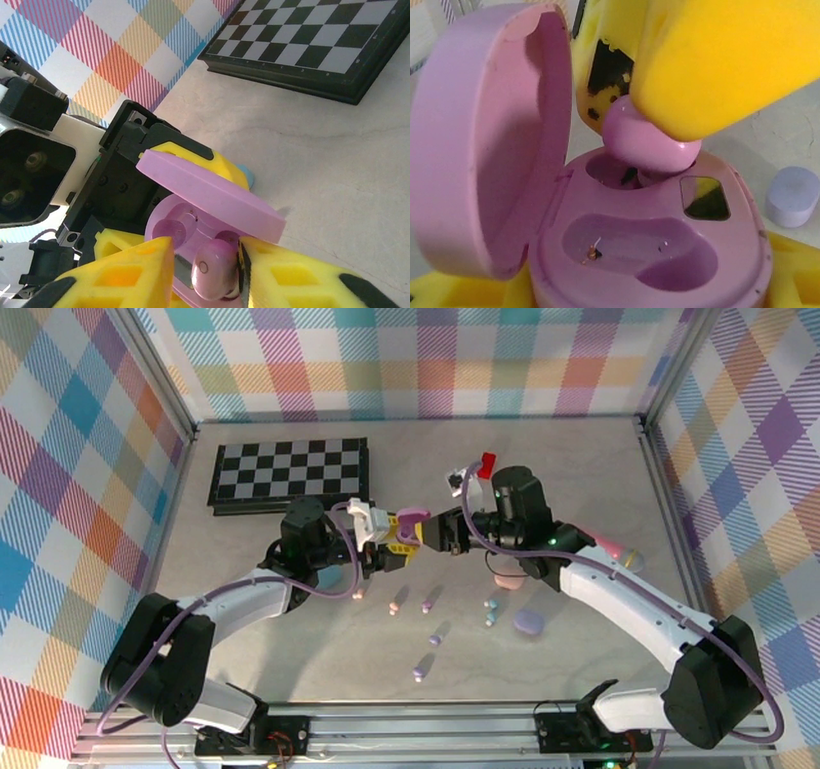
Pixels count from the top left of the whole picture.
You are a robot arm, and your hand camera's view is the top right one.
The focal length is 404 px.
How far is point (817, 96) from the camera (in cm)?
51.9
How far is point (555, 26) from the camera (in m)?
0.083
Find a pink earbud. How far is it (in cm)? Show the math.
Pixel: (649, 140)
Edge pixels: (606, 117), (688, 167)
Span in the image = sqrt((688 - 606)**2 + (167 - 117)**2) = 96 px
Actual span ~ 2.0 cm
Depth = focal length * actual span / span in the image = 404 * 2.0 / 96 = 8.4 cm
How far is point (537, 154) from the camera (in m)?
0.084
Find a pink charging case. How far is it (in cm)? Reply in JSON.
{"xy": [654, 263], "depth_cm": 6.5}
